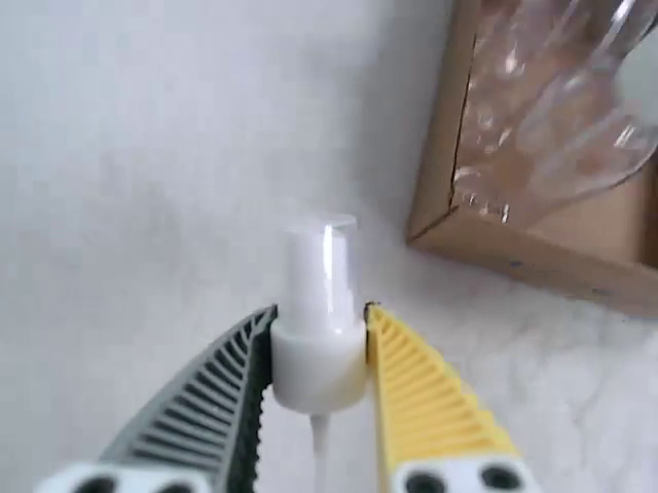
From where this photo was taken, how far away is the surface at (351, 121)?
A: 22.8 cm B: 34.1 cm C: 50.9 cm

A

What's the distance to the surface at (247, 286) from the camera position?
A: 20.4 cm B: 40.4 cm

A

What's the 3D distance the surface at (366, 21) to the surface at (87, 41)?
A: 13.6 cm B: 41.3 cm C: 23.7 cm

A

